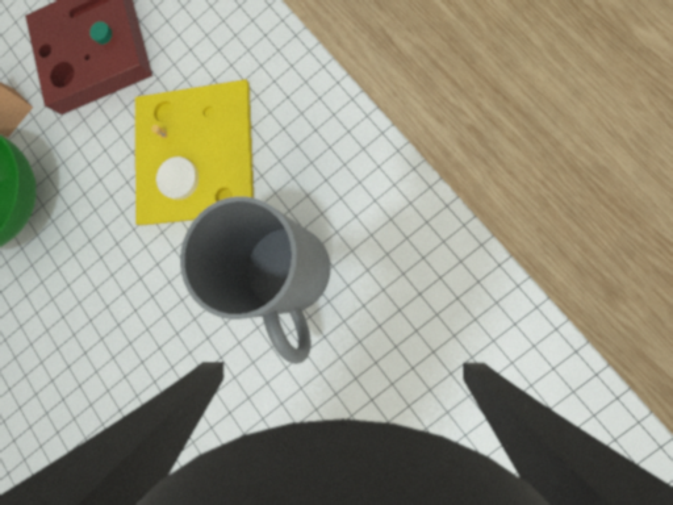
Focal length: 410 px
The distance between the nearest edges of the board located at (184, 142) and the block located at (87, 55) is 1.8cm.
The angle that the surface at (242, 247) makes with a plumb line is 0 deg.
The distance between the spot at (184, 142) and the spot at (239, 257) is 12.4cm.
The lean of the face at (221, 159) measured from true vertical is 90 deg.
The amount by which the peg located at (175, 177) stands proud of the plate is 0.7cm.
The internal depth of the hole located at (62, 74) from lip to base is 1.6cm.
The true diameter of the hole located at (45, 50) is 1.4cm.
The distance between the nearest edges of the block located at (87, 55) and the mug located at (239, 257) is 19.3cm.
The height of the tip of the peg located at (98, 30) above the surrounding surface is 0.6cm.
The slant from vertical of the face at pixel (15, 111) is 37 deg.
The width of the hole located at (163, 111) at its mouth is 2.0cm.
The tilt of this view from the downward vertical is 12 deg.
